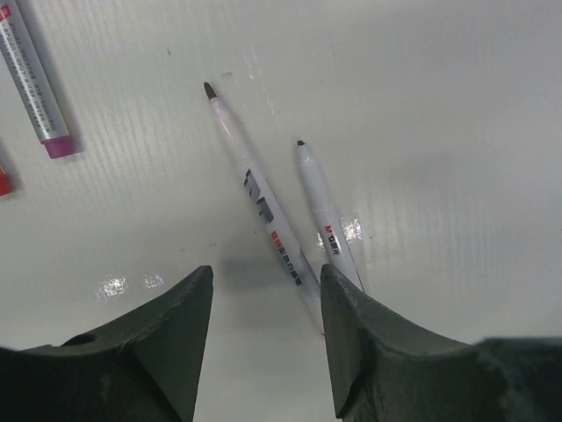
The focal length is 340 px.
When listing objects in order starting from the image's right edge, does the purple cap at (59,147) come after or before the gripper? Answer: After
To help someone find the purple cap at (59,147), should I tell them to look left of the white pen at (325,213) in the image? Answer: Yes
